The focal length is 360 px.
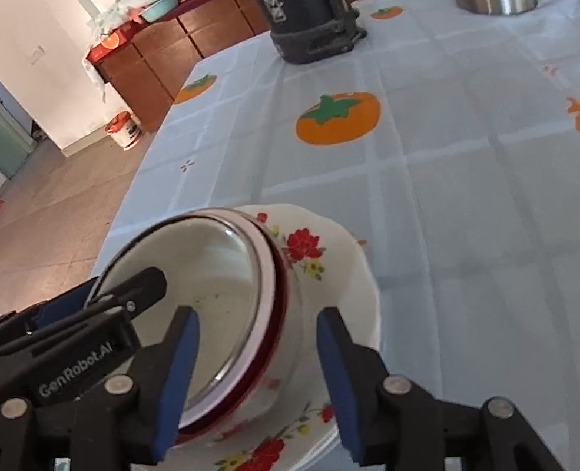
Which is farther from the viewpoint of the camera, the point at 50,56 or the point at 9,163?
the point at 9,163

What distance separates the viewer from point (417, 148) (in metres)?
0.287

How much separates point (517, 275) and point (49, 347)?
0.243 m

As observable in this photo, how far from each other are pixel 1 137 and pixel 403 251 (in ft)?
20.372

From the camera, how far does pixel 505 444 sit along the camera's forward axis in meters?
0.058

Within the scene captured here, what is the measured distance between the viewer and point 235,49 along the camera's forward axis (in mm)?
654

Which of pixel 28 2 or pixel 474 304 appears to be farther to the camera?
pixel 28 2

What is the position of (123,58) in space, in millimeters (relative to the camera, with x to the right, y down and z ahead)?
(-1164, -1272, 2163)

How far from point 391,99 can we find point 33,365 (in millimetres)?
364

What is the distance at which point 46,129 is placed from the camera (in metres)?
3.240

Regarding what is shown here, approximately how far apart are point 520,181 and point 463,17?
0.324 m

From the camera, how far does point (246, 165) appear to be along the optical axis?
0.369 metres

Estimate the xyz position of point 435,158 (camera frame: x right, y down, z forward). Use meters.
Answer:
(0.119, -0.062, 0.273)

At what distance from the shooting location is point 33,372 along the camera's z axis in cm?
9.2

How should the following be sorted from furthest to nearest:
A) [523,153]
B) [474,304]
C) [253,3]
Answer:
1. [253,3]
2. [523,153]
3. [474,304]

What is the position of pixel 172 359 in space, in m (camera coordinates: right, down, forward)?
(-0.030, 0.033, 0.088)

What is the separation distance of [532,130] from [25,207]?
14.323ft

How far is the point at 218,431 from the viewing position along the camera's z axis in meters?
0.126

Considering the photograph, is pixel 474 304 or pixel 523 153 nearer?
pixel 474 304

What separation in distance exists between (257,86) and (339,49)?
0.428 ft

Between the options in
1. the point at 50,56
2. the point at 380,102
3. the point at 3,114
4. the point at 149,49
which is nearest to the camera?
the point at 380,102

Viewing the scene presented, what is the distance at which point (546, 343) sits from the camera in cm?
15.9

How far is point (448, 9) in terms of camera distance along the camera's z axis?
16.79 inches
